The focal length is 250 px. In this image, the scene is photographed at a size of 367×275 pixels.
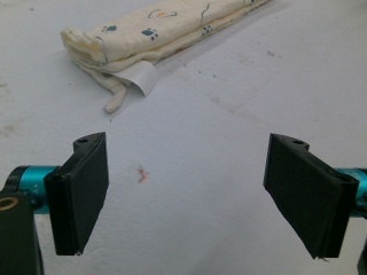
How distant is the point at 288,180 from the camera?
0.090 m

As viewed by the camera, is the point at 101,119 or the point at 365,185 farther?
the point at 101,119

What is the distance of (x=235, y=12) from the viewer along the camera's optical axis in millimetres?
288

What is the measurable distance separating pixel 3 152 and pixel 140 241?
11.4cm

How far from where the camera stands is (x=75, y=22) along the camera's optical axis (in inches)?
10.92

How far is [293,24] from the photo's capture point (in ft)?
1.020

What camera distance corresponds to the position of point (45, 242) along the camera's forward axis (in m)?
0.130

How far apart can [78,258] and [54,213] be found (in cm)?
7.6

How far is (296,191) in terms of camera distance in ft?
0.283

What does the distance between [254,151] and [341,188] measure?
11.5 centimetres

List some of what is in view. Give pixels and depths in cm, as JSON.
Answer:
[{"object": "white label", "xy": [141, 75], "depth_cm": 21.0}]

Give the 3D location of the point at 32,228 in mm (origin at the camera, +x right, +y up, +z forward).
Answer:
(-34, -21, 53)

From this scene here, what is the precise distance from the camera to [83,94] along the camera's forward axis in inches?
8.04

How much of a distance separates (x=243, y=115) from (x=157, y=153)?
0.080 m

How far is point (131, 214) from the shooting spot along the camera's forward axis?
0.146 m

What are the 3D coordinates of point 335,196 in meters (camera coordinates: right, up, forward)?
(0.041, -0.016, 0.071)

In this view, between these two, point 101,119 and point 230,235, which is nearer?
point 230,235

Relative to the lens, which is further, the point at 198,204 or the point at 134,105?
the point at 134,105
